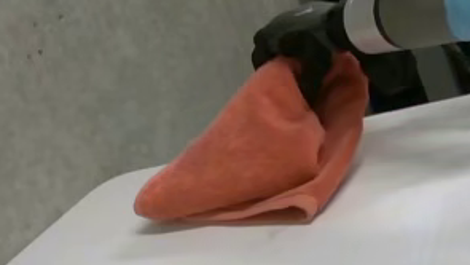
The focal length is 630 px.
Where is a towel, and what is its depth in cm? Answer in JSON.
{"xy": [273, 160], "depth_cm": 58.1}
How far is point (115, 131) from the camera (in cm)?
98.2
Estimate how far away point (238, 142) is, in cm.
60.6
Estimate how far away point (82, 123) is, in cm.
92.0
